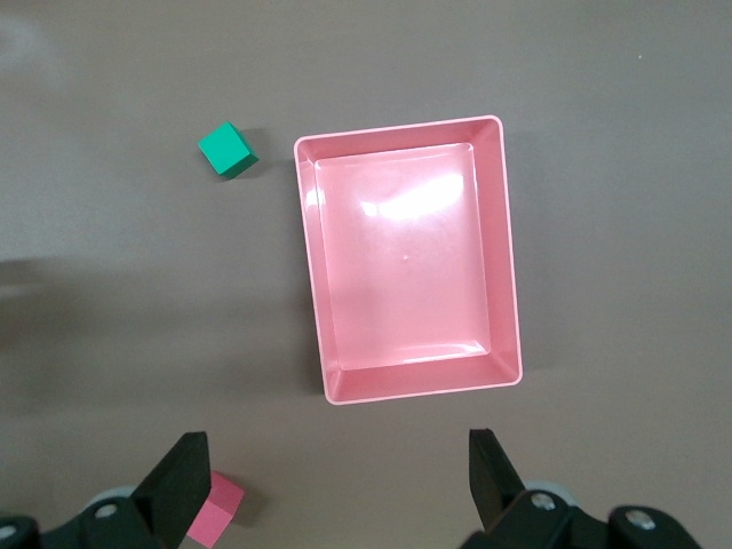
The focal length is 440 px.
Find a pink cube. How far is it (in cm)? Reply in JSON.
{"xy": [220, 508], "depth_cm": 59.6}
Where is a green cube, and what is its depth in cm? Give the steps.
Location: (224, 145)
Edges: (214, 132), (242, 171)
Apparent size = √((242 − 214)² + (171 − 132)²) = 48 px
Physical size ≈ 5.7 cm
Depth = focal length × physical size / apparent size = 440 × 5.7 / 48 = 52.2 cm
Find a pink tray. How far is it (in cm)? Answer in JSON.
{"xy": [405, 203], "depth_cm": 60.0}
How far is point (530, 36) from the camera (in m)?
0.574
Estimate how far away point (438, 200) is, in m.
0.599
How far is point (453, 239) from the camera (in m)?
0.605
